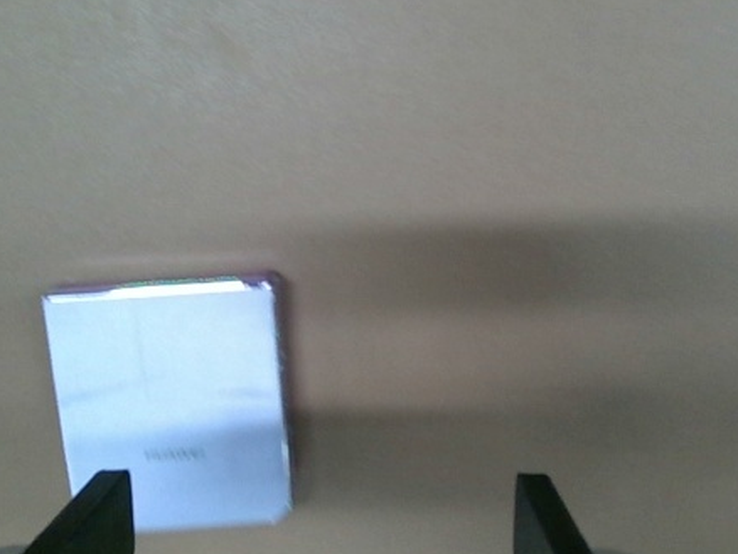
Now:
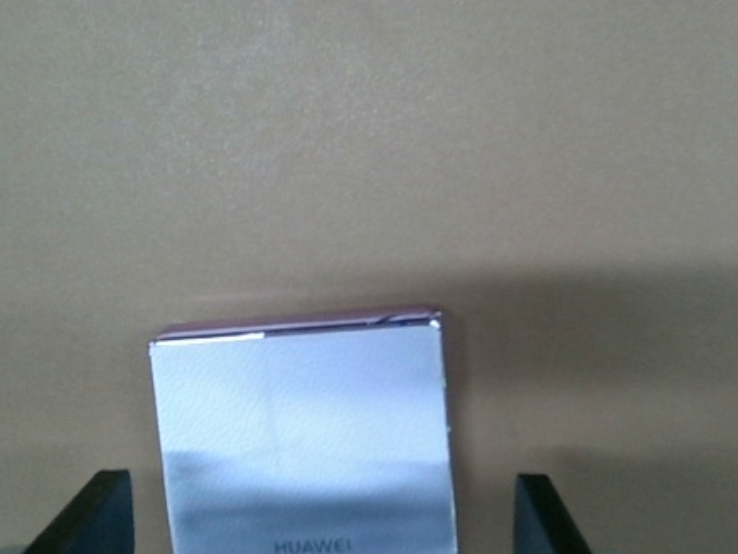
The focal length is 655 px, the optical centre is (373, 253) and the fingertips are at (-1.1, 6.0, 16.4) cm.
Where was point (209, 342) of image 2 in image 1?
[92, 300]
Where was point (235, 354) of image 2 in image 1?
[112, 309]
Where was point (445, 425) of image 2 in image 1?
[276, 363]
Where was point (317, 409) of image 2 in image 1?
[177, 351]
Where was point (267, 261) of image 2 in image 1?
[141, 232]
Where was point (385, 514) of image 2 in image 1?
[230, 429]
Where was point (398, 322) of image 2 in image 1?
[241, 286]
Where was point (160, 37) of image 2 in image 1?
[49, 48]
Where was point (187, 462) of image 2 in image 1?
[75, 391]
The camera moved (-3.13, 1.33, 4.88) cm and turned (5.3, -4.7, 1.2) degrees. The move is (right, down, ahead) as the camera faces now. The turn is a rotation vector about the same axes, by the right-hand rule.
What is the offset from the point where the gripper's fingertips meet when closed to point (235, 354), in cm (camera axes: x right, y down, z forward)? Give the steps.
In image 1: (112, 309)
Lens distortion: small
With the camera's turn undone = (112, 309) rotated by (-5.3, 4.7, -1.2) degrees = (171, 373)
Disparity in x = 171 - 235 = -64 px
Pixels from centre = 171 - 373 = -202 px
Depth = (focal length · move right - pixels from centre · move ahead) / disparity = (655 · (-3.13) - (-202) · 4.88) / (-64) = (-2050.15 - (-985.76)) / (-64) = -1064.39 / (-64) = 16.6 cm
Right of the camera = (x - centre x) · depth / focal length = (235 - 373) · 16.6 / 655 = -3.5 cm
Down from the camera = (y - centre y) · depth / focal length = (354 - 253) · 16.6 / 655 = 2.6 cm
From the fingertips = (right, down, depth) - fingertips = (-3.5, 2.6, 16.6) - (-1.1, 6.0, 16.4) = (-2.4, -3.4, 0.2) cm
If I closed now, would that point be between the fingertips? no
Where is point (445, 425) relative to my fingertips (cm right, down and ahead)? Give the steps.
In image 1: (276, 363)
Lens distortion: small
With the camera's turn undone = (276, 363) rotated by (-5.3, 4.7, -1.2) degrees = (332, 427)
Disparity in x = 332 - 445 = -113 px
Pixels from centre = 332 - 373 = -41 px
Depth = (focal length · move right - pixels from centre · move ahead) / disparity = (655 · (-3.13) - (-41) · 4.88) / (-113) = (-2050.15 - (-200.08)) / (-113) = -1850.07 / (-113) = 16.4 cm
Right of the camera = (x - centre x) · depth / focal length = (445 - 373) · 16.4 / 655 = 1.8 cm
Down from the camera = (y - centre y) · depth / focal length = (425 - 253) · 16.4 / 655 = 4.3 cm
From the fingertips = (right, down, depth) - fingertips = (1.8, 4.3, 16.4) - (-1.1, 6.0, 16.4) = (2.9, -1.7, 0.0) cm
If I closed now, would that point be between the fingertips? maybe
